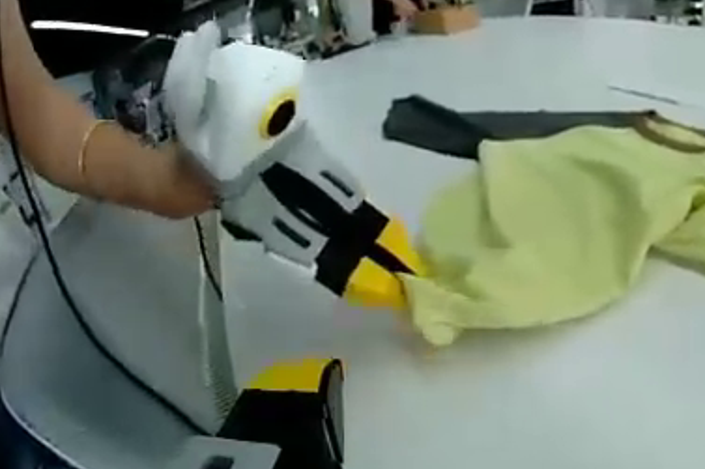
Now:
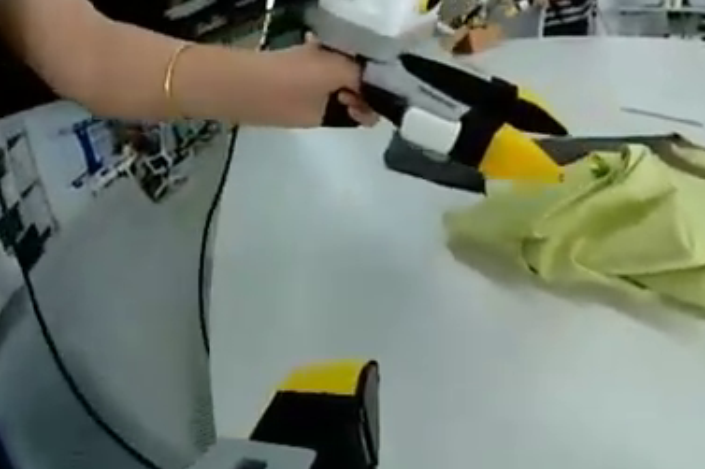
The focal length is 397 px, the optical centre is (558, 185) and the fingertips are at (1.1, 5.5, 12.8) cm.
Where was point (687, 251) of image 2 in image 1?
[654, 206]
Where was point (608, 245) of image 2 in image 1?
[587, 205]
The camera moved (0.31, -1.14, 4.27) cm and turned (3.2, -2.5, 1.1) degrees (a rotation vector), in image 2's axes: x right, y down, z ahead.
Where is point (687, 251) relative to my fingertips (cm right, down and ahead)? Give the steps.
Same point in image 1: (654, 206)
Lens distortion: too large to triangulate
Depth by eye ≈ 20.4 cm
Right of the camera ≈ 6.9 cm
Down from the camera ≈ 3.6 cm
Offset = (right, down, depth) − fingertips = (6.9, 3.6, 20.4) − (1.1, 5.5, 12.8) = (5.8, -1.9, 7.6) cm
Would closing now pinch that exact spot? no
